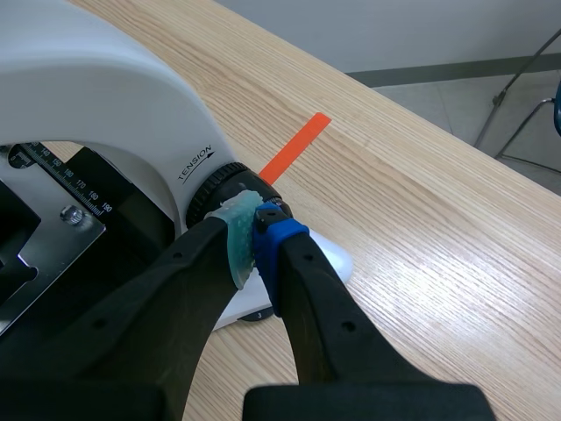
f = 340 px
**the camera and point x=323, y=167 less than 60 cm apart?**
Yes

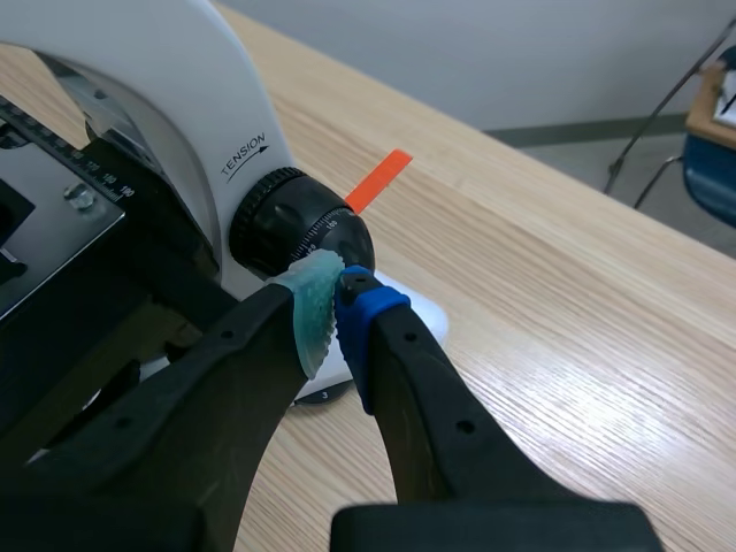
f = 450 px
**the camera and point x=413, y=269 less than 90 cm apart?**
Yes

